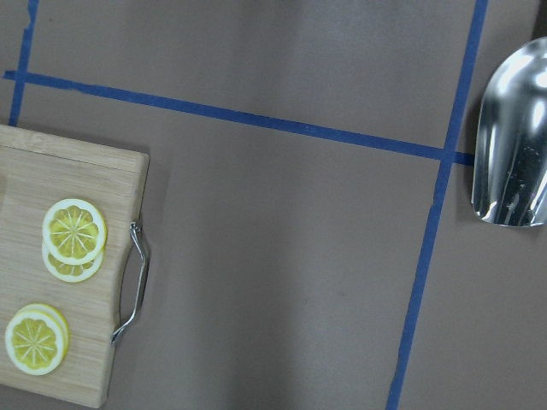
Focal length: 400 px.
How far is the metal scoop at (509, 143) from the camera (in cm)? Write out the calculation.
Actual size ≈ 13.8 cm
Edges: (509, 56), (509, 225)
Size in pixels = 225 - 56 = 169 px
Depth = focal length · actual size / size in pixels = 400 · 13.8 / 169 = 32.7 cm
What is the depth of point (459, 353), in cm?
34.6
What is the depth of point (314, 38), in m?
0.348
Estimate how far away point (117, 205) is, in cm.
35.2
